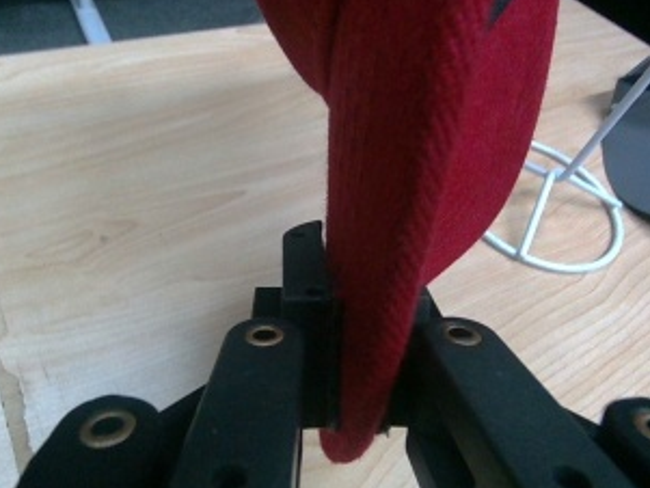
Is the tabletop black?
No, it's light wood.
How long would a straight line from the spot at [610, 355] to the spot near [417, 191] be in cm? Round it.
28 cm
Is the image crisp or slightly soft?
Slightly soft
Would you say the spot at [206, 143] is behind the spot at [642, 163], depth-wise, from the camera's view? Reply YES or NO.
NO
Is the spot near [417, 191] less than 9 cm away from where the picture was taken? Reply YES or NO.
YES
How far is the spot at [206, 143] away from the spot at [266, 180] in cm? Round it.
5 cm
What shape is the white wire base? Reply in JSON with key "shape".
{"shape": "round"}
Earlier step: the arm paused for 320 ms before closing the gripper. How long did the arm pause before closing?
320 ms
